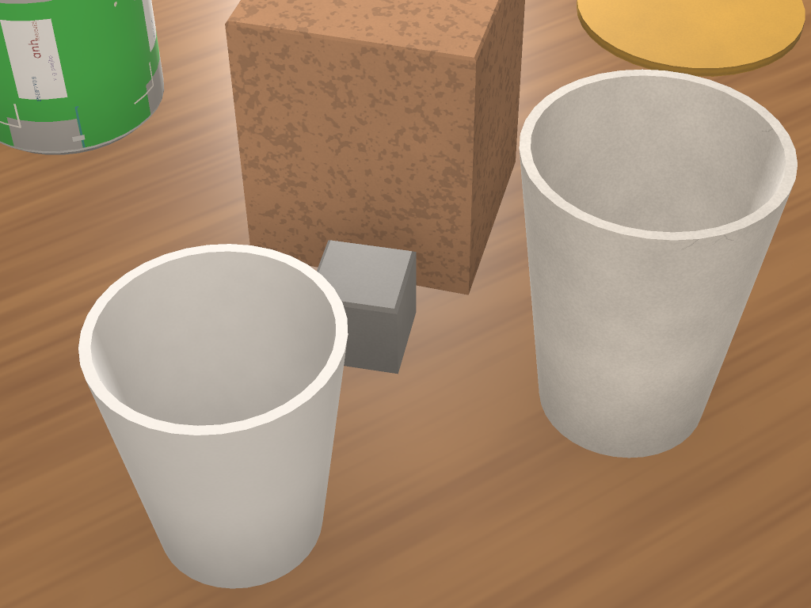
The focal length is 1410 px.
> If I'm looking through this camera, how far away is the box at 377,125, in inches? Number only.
17.1
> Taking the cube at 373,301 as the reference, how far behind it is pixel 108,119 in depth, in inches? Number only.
3.6
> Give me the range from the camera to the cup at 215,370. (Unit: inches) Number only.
15.7
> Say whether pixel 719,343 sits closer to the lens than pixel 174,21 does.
yes
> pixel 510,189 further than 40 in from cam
no
